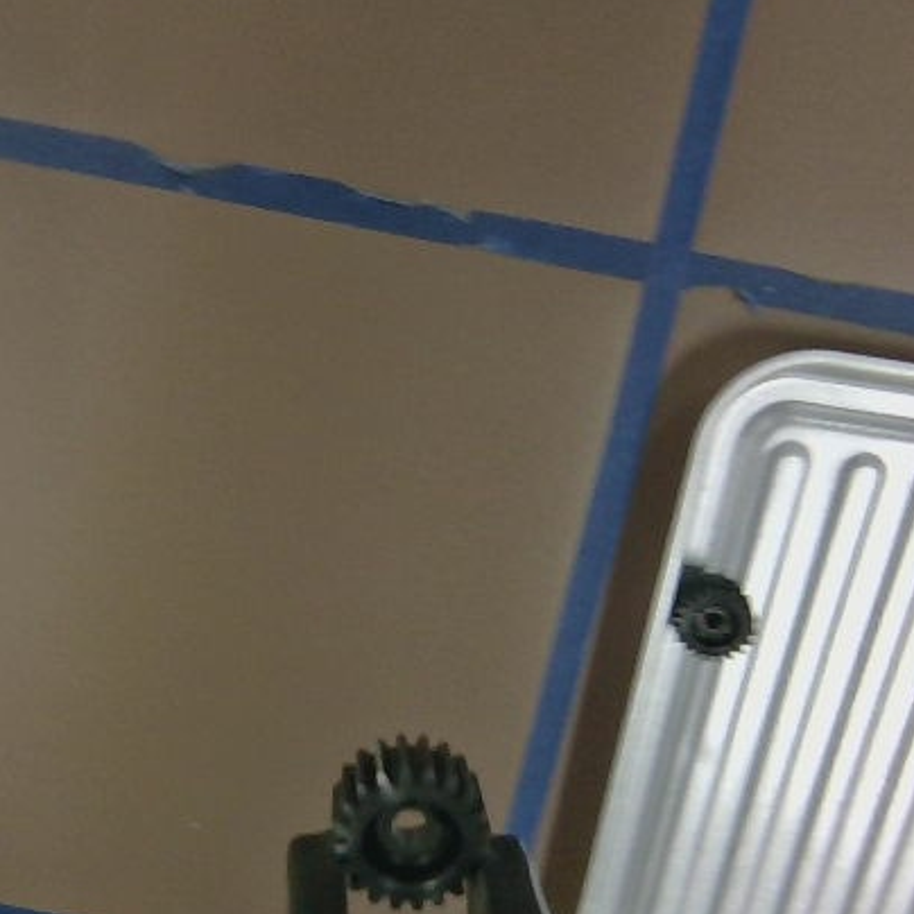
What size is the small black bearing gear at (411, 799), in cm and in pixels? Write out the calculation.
Physical size ~ 2.3 cm
Edge pixels: (411, 743), (411, 903)
Size in pixels = 903 - 743 = 160 px
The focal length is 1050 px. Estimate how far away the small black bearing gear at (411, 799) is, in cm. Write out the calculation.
Depth = focal length * physical size / size in pixels = 1050 * 2.3 / 160 = 15.1 cm
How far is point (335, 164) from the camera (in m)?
0.26
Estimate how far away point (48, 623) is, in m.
0.31
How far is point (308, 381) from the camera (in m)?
0.28
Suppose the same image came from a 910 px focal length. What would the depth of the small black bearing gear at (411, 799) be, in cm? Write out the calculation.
Depth = focal length * physical size / size in pixels = 910 * 2.3 / 160 = 13.1 cm
